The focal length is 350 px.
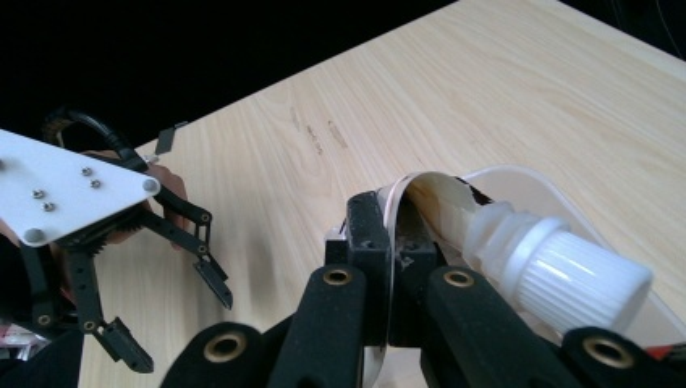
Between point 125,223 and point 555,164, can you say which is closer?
point 125,223

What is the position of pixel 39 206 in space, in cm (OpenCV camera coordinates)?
(-14.7, 0.5, 17.0)

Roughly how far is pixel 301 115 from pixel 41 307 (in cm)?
29.4

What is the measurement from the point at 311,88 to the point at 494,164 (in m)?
0.241

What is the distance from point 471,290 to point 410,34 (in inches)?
17.92

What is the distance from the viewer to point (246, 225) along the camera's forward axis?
0.339m

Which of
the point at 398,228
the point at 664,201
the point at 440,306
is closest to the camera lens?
the point at 440,306

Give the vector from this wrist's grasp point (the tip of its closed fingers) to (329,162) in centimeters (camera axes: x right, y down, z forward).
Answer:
(-2.2, -4.2, 24.8)

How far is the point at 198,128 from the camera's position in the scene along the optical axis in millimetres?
454

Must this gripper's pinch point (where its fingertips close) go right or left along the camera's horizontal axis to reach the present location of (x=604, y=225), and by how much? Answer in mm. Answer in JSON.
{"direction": "right", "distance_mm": 186}

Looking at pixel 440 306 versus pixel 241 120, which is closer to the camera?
pixel 440 306

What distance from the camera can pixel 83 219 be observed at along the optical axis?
17.8cm

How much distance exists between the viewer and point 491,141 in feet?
1.073

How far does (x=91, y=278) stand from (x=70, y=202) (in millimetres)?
63

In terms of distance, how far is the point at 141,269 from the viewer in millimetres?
341

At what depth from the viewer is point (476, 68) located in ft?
1.277

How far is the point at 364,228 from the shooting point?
3.46 inches

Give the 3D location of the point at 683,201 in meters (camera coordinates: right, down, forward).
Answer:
(0.249, 0.004, 0.254)

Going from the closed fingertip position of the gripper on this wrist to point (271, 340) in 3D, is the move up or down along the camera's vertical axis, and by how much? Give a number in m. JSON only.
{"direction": "down", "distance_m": 0.018}

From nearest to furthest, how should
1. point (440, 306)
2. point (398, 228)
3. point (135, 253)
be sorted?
point (440, 306) → point (398, 228) → point (135, 253)

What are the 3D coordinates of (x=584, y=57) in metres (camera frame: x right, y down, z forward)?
(0.251, -0.142, 0.359)

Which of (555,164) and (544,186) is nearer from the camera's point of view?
(544,186)

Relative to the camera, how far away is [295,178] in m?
0.359

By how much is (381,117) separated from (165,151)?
272 millimetres

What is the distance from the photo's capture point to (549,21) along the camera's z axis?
0.404 m

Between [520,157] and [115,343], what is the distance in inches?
13.21

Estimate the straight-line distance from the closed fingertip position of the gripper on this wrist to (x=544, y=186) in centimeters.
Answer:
12.7
